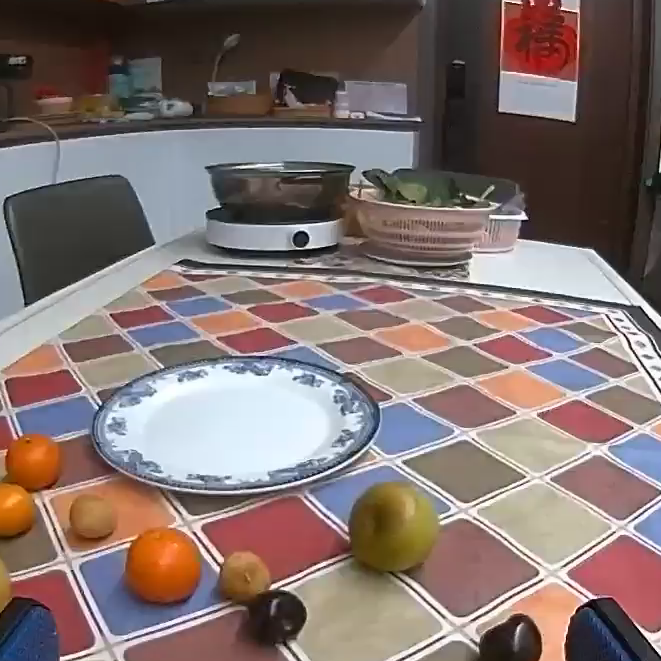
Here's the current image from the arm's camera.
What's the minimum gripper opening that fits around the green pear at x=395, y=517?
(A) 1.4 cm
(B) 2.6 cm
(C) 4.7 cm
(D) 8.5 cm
C
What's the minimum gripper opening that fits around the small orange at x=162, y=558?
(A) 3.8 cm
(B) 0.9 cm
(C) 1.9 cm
A
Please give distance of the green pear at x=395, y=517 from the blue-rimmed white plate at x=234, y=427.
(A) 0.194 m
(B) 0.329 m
A
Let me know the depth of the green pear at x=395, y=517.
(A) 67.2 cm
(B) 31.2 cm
B
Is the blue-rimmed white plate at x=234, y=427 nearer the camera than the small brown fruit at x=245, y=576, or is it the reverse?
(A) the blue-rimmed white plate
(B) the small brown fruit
B
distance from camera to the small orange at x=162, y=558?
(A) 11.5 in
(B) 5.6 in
A
